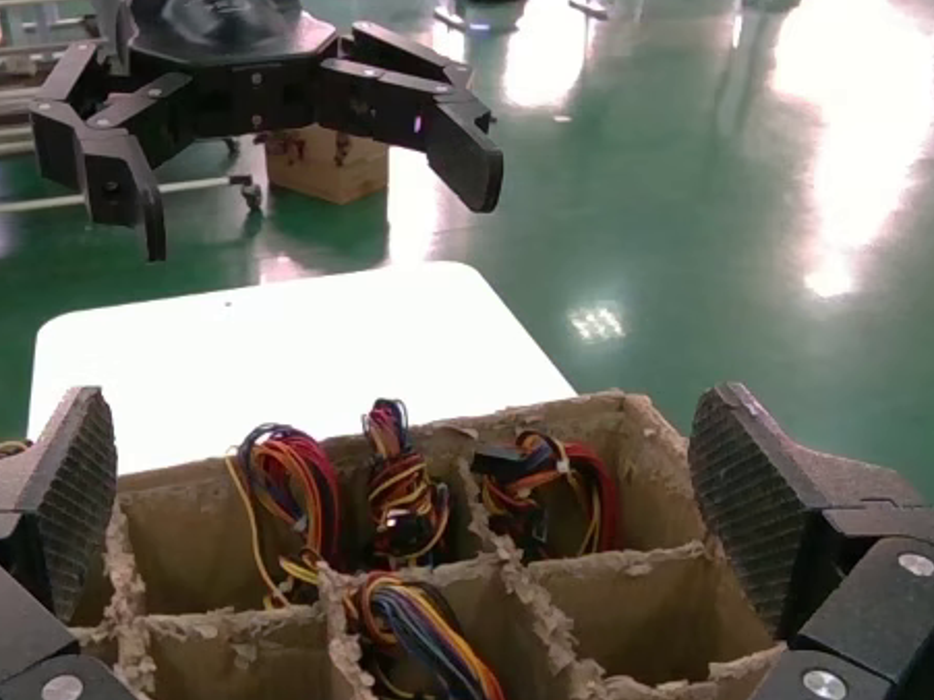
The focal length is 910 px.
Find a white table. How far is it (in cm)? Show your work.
Pixel: (284, 357)
Opposite edges: (30, 402), (526, 330)
Size in pixels = √((526 − 30)² + (402 − 330)²) = 501 px
True size ≈ 57.8 cm
Depth = focal length × true size / size in pixels = 910 × 57.8 / 501 = 105.0 cm
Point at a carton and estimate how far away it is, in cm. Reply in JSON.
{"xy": [616, 419], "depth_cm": 50.2}
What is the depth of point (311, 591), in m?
0.448
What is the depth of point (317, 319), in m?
1.125
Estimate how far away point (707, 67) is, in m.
4.185
